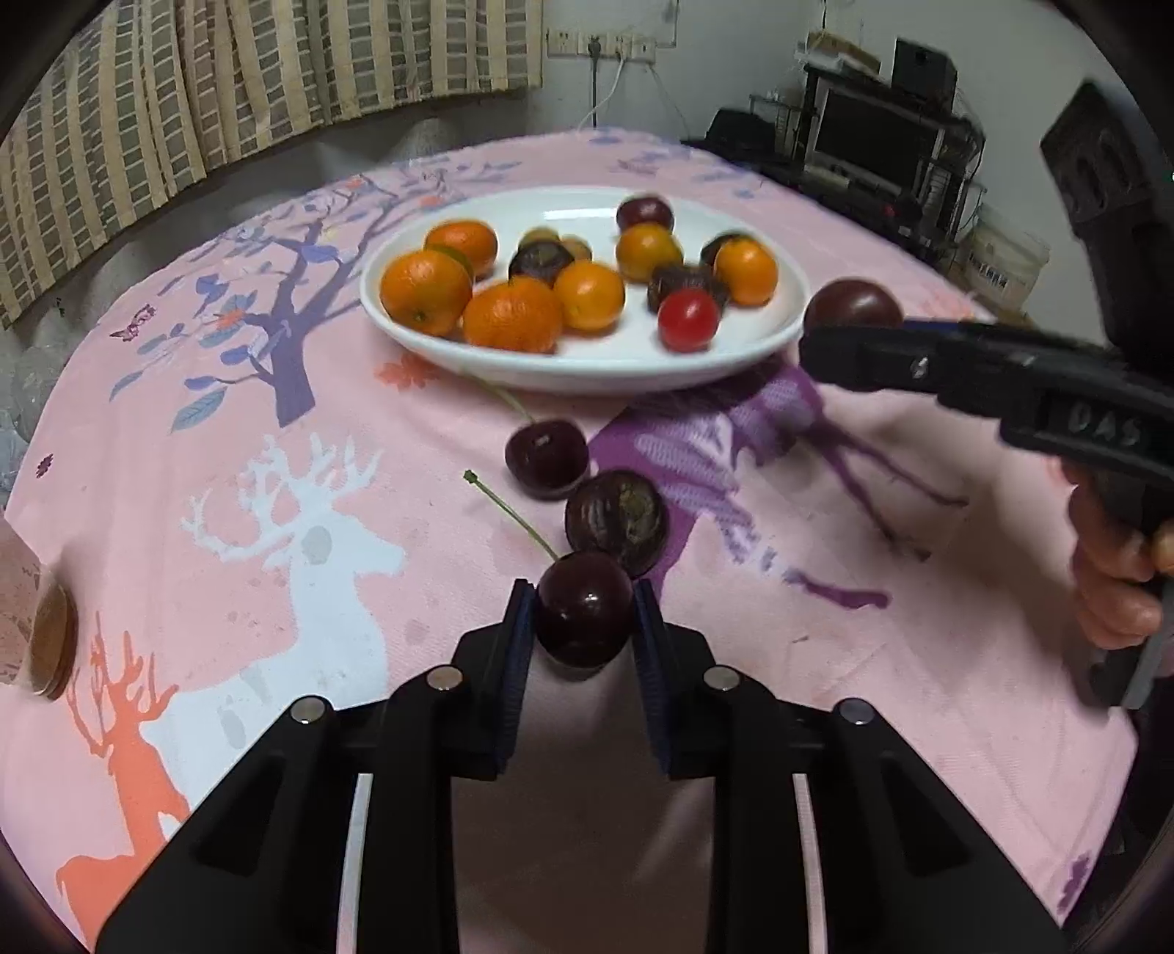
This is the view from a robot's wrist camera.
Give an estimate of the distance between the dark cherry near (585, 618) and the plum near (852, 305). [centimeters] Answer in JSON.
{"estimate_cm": 12}

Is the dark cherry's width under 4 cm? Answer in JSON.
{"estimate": true}

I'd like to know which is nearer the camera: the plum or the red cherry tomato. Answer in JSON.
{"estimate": "plum"}

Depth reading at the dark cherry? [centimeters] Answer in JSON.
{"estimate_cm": 10}

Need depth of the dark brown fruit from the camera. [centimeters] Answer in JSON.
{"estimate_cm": 14}

